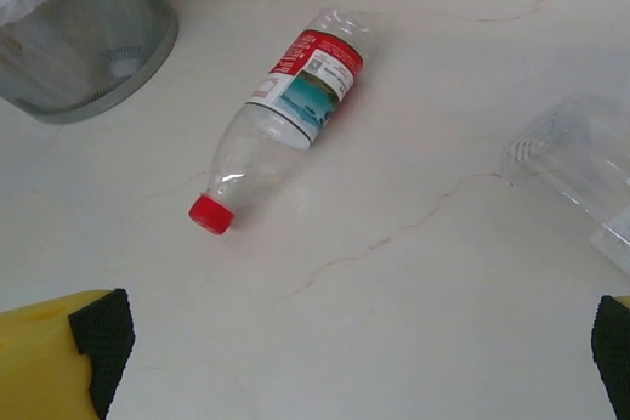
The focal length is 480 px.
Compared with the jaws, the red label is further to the left in the image.
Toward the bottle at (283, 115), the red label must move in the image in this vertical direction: down.
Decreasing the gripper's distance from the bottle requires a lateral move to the left.
